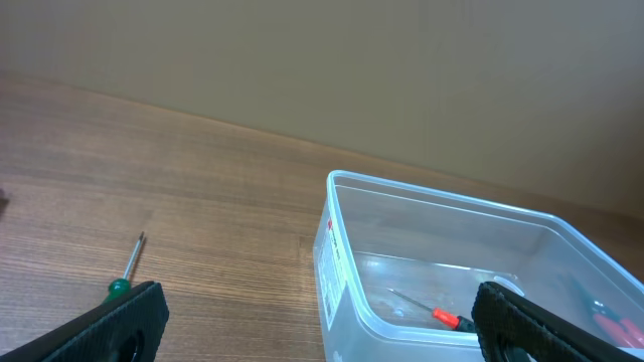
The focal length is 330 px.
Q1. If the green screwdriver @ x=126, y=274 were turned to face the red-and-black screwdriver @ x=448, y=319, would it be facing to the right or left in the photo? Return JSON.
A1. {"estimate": "right"}

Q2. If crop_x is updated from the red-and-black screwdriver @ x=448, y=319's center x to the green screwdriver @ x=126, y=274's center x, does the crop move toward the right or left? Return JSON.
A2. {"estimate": "left"}

